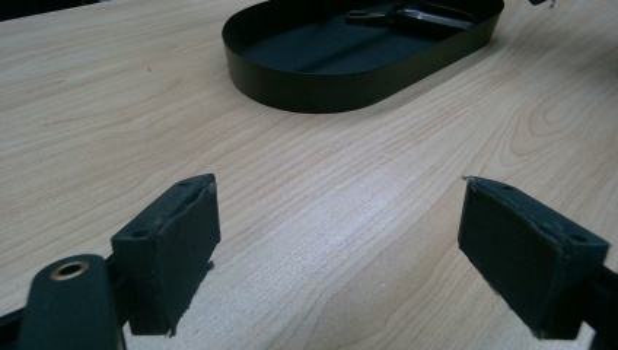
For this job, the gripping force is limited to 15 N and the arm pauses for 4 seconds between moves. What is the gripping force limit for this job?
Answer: The gripping force limit is 15 N.
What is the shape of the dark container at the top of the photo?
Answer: It is an elongated oval with rounded ends.
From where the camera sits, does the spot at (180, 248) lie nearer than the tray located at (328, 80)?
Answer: yes
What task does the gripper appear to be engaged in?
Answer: Possibly approaching a container
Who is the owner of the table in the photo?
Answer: Cannot tell from the photo
